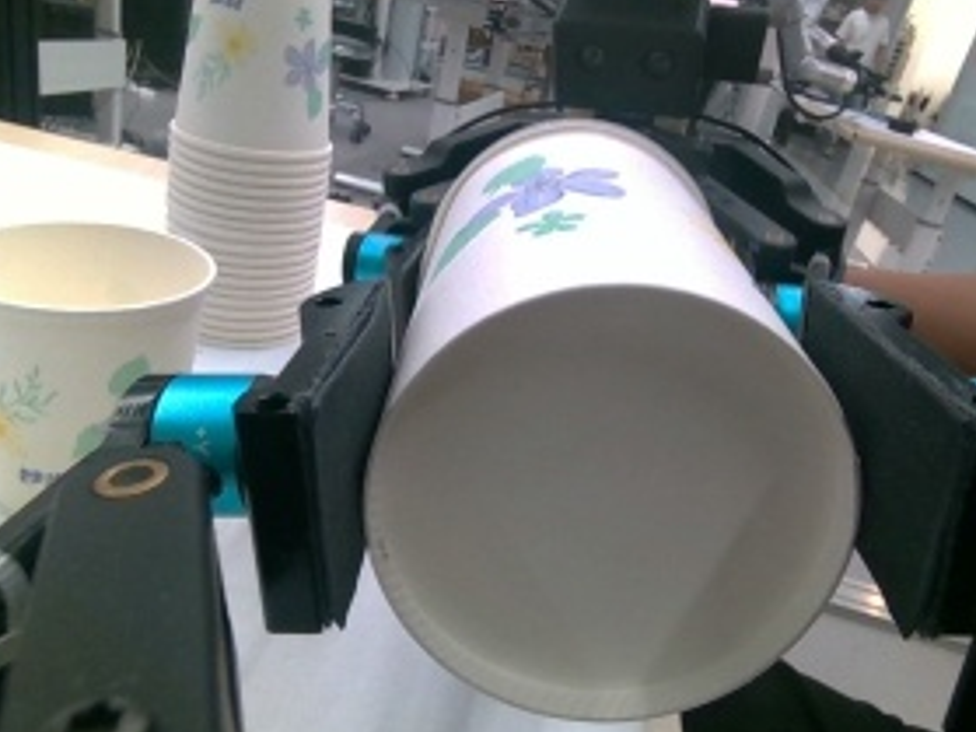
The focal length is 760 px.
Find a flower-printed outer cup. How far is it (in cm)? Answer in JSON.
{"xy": [613, 492], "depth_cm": 8.0}
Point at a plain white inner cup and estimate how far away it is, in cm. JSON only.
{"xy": [61, 267], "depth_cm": 25.1}
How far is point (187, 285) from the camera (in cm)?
25.1
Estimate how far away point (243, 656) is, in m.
0.210
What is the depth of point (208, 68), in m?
0.315
